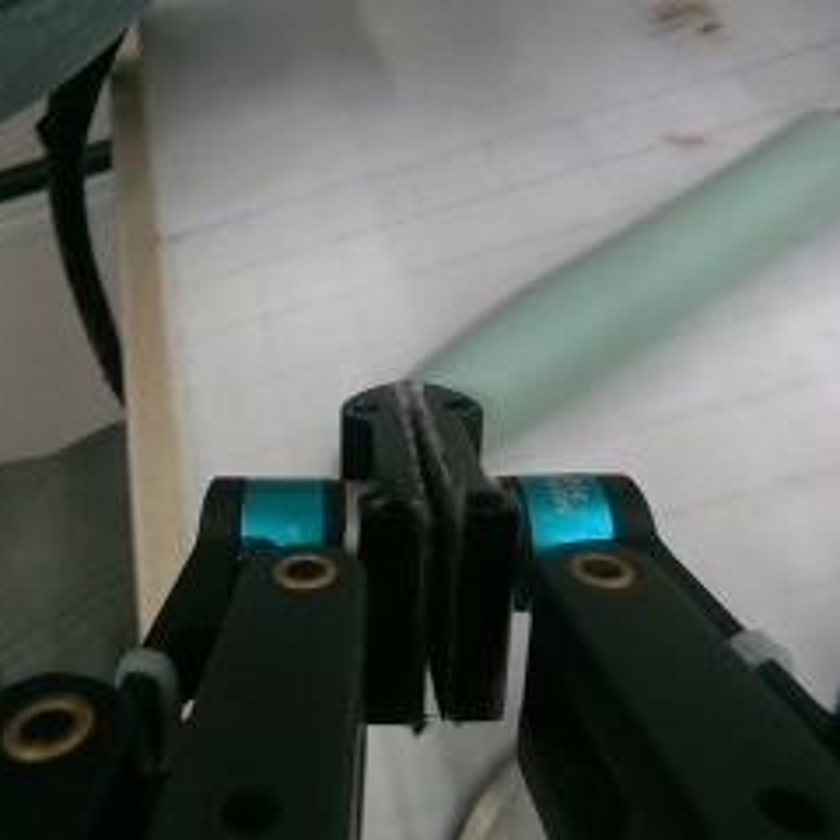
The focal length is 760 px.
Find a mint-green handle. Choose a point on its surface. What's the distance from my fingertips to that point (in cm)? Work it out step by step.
Where the fingertips would meet: at (386, 463), depth ~ 11.2 cm
Mint-green handle: at (607, 306), depth ~ 15.9 cm
Forward = object depth - fingertip depth = 15.9 - 11.2 = 4.7 cm
Right of the fingertips ~ 5.0 cm
Down from the fingertips ~ -3.0 cm
Total distance = sqrt(forward**2 + right**2 + down**2) = sqrt(4.7**2 + 5.0**2 + (-3.0)**2) = 7.5 cm
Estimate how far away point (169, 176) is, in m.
0.240
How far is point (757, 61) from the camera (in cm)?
21.2
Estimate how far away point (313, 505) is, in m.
0.084
